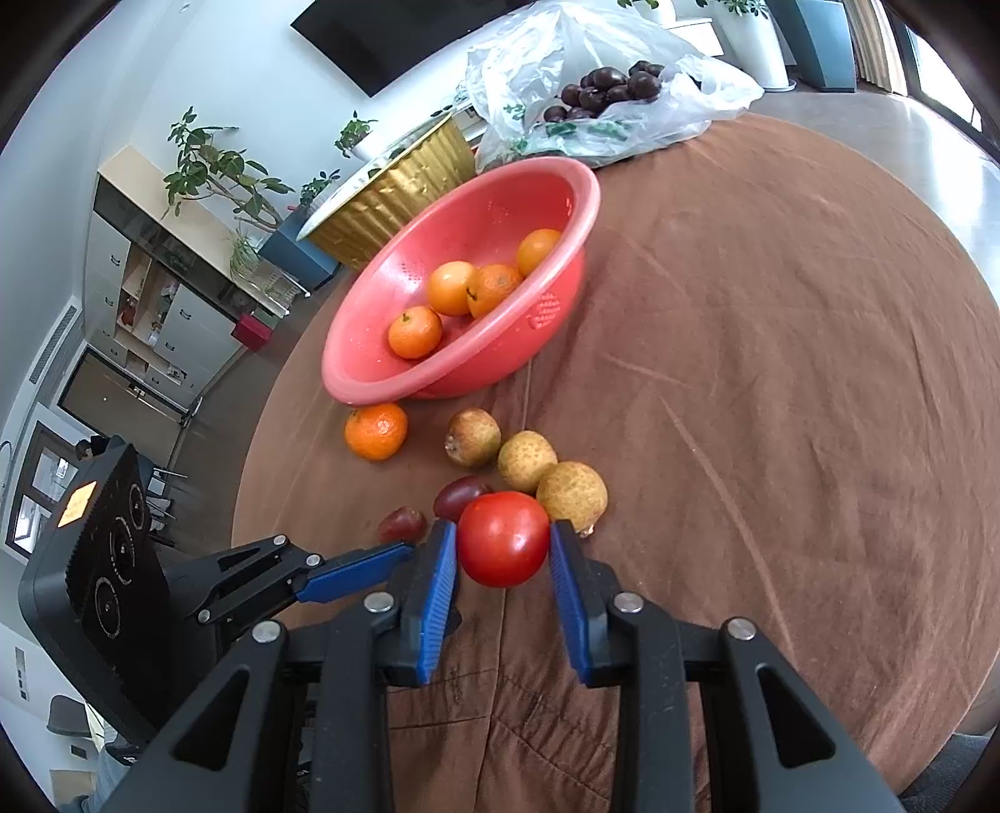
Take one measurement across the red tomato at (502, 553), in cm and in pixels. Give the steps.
True span ≈ 3.0 cm
Endpoints: (502, 492), (502, 587)
Span in the image = 587 − 492 = 95 px
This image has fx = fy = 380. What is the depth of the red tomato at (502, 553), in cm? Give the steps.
Depth = focal length × true span ÷ span in the image = 380 × 3.0 ÷ 95 = 12.0 cm
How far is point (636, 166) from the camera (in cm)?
24.3
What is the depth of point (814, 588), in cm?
8.7
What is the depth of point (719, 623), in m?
0.101
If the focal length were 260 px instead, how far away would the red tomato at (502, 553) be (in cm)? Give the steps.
Depth = focal length × true span ÷ span in the image = 260 × 3.0 ÷ 95 = 8.2 cm
